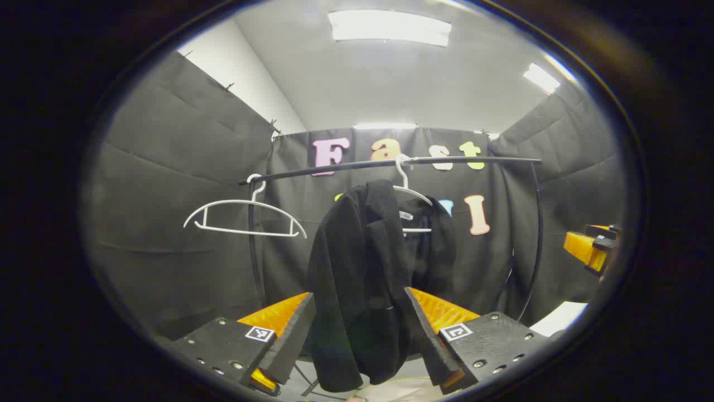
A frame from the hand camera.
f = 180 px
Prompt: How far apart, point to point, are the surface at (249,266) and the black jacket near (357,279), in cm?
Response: 98.5

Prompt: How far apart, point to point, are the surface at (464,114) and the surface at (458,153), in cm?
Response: 179.1

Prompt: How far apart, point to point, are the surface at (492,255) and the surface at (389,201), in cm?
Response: 94.0

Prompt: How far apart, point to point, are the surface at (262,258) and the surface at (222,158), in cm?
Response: 78.8

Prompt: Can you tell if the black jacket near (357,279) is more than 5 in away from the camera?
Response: Yes.

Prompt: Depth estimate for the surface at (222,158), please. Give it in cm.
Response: 81.9

